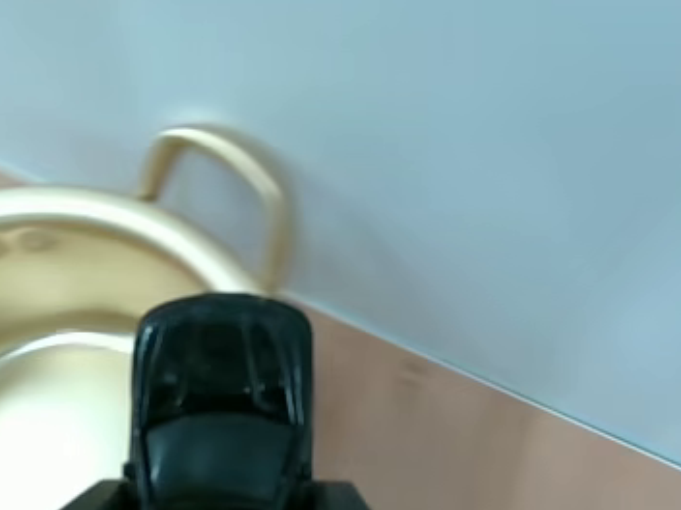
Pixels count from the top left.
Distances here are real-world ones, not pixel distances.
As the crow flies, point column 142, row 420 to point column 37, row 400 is 0.16 m.
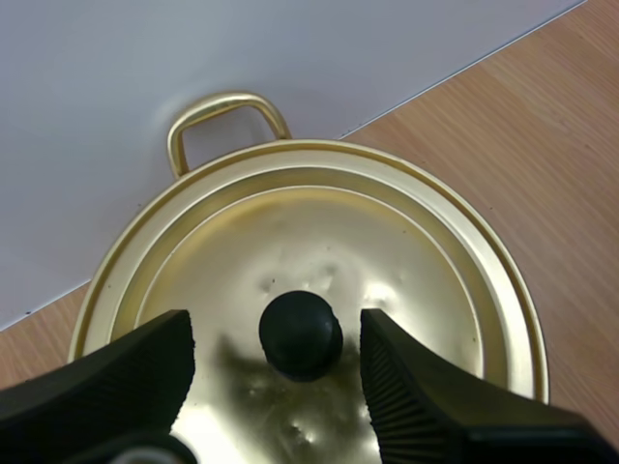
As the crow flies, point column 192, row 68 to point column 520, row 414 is 0.15 m.
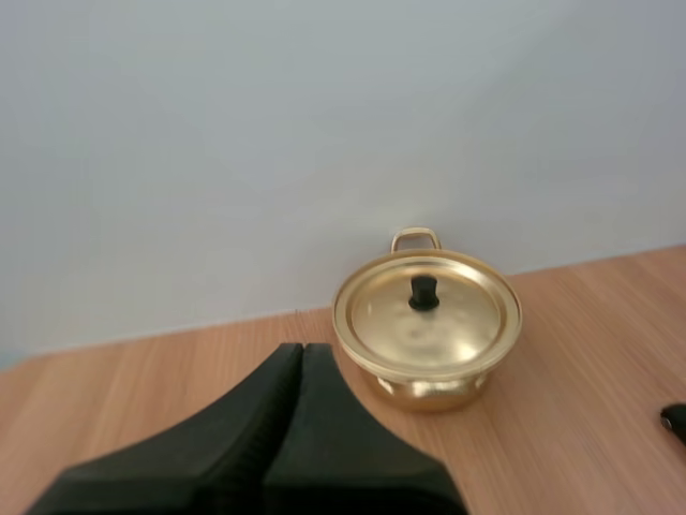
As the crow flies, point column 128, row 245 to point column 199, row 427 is 0.41 m.
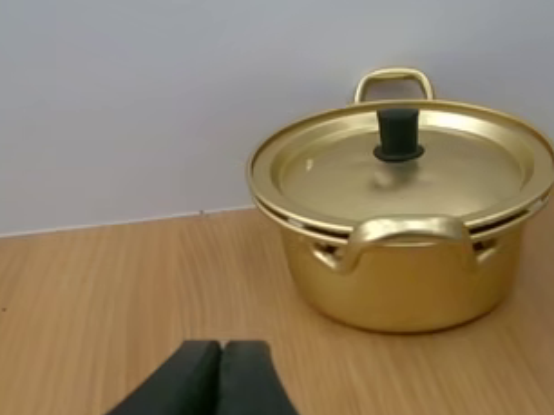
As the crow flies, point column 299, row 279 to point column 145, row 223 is 0.16 m.
